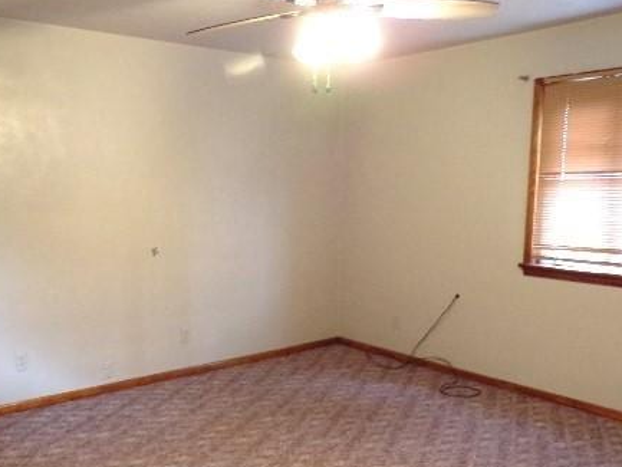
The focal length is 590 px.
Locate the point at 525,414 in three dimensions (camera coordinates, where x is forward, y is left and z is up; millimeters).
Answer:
(3769, -1338, -1142)

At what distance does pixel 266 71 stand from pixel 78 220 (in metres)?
1.93

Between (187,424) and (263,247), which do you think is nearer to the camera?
(187,424)

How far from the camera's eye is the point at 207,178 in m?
4.41

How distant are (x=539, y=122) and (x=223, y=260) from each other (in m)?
2.40

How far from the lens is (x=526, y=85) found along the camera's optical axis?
13.4ft

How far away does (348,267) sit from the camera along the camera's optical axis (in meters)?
5.29

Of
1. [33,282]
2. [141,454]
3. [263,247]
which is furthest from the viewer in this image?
[263,247]

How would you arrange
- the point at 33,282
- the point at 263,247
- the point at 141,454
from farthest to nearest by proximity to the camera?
the point at 263,247
the point at 33,282
the point at 141,454

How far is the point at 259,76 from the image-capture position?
468 centimetres

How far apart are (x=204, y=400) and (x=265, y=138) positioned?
2.11 metres

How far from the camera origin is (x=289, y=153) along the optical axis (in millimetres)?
4934

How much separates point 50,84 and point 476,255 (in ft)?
10.2

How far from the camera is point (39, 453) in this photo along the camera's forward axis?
2978 mm

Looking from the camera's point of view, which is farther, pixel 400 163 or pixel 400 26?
pixel 400 163

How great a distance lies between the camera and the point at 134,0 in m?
3.12

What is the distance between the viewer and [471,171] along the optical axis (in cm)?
439

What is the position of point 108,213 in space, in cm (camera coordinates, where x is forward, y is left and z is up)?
(391, 138, 14)

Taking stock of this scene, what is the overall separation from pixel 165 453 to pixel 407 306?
2.47 metres

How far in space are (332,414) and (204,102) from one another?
2400mm

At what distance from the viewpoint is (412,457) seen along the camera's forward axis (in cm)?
311

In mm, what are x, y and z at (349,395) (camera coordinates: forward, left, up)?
(4038, -265, -1123)

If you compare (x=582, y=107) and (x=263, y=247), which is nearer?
(x=582, y=107)
